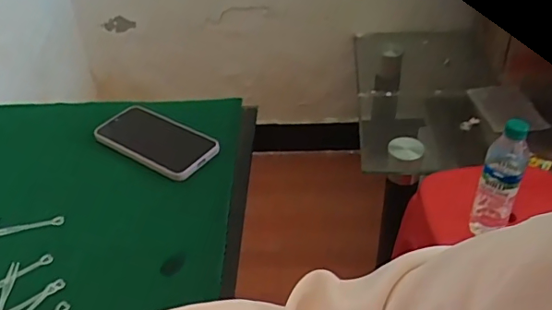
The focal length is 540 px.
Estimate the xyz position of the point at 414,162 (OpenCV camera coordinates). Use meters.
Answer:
(0.285, 0.016, 1.126)

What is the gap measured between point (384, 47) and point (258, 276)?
0.76 metres

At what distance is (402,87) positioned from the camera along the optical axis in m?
1.36

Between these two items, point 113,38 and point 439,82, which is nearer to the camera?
point 439,82

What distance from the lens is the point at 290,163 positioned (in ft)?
5.59

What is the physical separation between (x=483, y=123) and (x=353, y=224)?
0.49 meters

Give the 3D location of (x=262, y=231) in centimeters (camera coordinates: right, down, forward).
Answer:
(-3.8, 21.6, 154.1)

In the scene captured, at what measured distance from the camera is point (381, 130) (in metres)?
1.57

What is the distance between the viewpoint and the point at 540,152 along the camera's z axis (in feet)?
3.53

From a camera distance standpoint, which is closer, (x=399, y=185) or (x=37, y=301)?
(x=37, y=301)

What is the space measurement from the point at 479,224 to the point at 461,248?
2.073 ft

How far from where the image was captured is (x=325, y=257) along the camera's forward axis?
5.068 feet

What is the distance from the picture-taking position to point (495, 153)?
85.4 cm

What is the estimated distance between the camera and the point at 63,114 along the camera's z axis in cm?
74.6

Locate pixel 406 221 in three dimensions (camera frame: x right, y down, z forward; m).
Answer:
(0.256, 0.131, 1.067)

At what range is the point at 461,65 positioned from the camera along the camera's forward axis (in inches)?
55.59

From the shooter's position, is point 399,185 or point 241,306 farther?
point 399,185

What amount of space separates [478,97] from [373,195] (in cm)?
37.8

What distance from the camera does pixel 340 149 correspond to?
5.970 ft

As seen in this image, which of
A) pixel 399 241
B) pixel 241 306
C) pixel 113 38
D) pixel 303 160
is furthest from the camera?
pixel 303 160

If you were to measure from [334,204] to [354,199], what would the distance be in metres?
0.06

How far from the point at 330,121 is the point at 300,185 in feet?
0.95

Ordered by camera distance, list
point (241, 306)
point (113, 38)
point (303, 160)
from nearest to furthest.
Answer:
point (241, 306) < point (113, 38) < point (303, 160)
